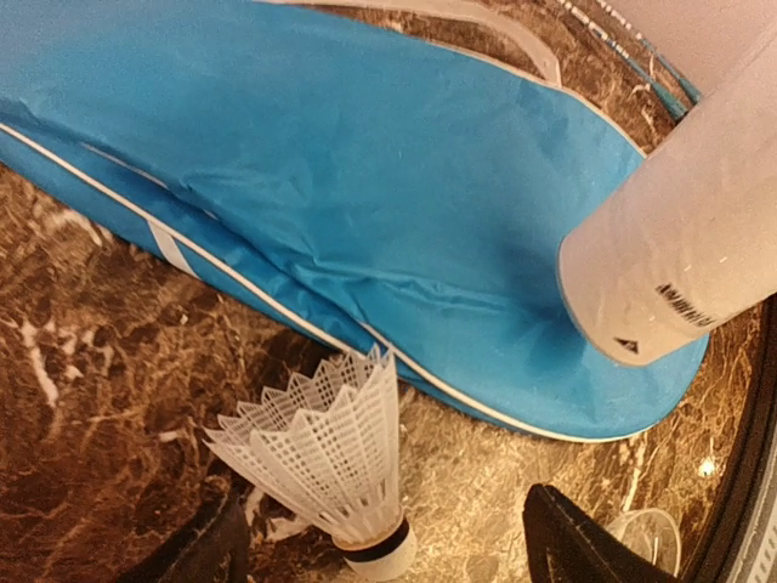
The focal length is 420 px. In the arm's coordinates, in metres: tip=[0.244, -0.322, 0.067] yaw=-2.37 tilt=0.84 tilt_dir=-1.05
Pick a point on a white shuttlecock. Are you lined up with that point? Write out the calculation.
White shuttlecock: at (317, 446)
Where the gripper would land if it went straight down: (367, 504)
Error right in the picture ~ -0.017 m
Error up in the picture ~ 0.017 m
Picture right, in the arm's axes = (cos(yaw), sin(yaw)) = (cos(-2.37), sin(-2.37)) = (-0.717, -0.697)
Picture up, in the arm's axes = (-sin(yaw), cos(yaw)) = (0.697, -0.717)
Move = error right * picture right + error up * picture up = -0.017 * (-0.717, -0.697) + 0.017 * (0.697, -0.717) = (0.024, 0.000) m
New position = tip + move = (0.244, -0.322) + (0.024, 0.000) = (0.268, -0.322) m
Length of the move = sqrt(0.024**2 + 0.000**2) = 0.024 m
Lined up (within 0.02 m)? 0.024 >= 0.02, so no
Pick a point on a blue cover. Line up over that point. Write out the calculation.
Blue cover: at (349, 175)
Where the gripper would land if it went straight down: (367, 504)
Error right in the picture ~ -0.004 m
Error up in the picture ~ 0.129 m
Picture right, in the arm's axes = (cos(yaw), sin(yaw)) = (cos(-2.37), sin(-2.37)) = (-0.717, -0.697)
Picture up, in the arm's axes = (-sin(yaw), cos(yaw)) = (0.697, -0.717)
Move = error right * picture right + error up * picture up = -0.004 * (-0.717, -0.697) + 0.129 * (0.697, -0.717) = (0.093, -0.090) m
New position = tip + move = (0.244, -0.322) + (0.093, -0.090) = (0.337, -0.412) m
Length of the move = sqrt(0.093**2 + (-0.090)**2) = 0.129 m
Lined up already (within 0.02 m)? 0.129 >= 0.02, so no
